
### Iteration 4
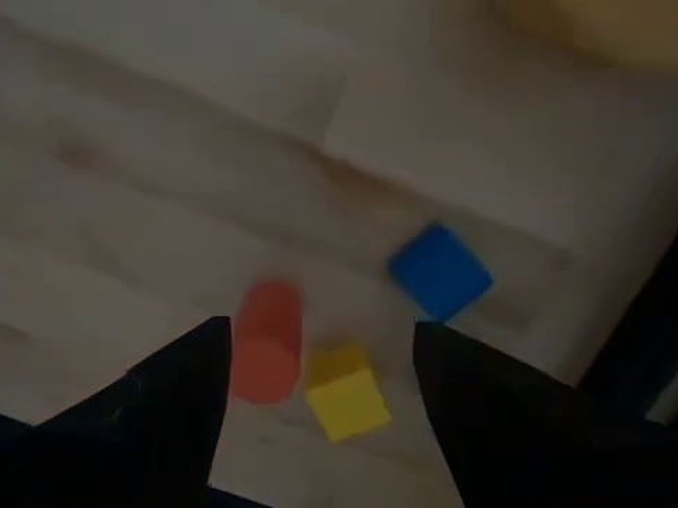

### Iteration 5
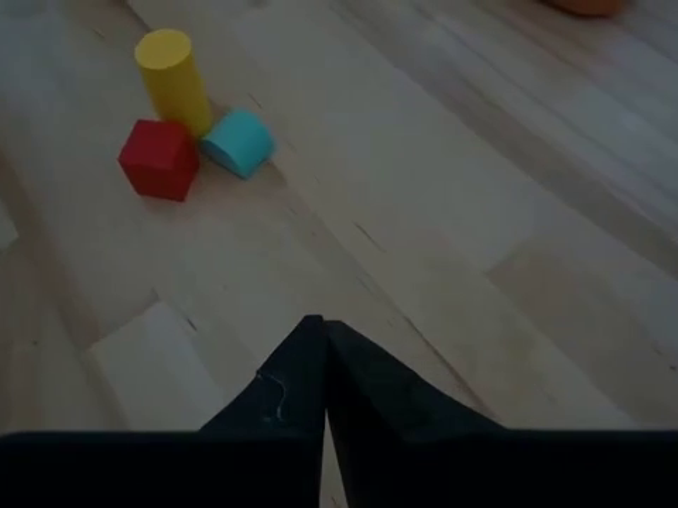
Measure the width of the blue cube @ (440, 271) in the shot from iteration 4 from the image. around 3.8 centimetres
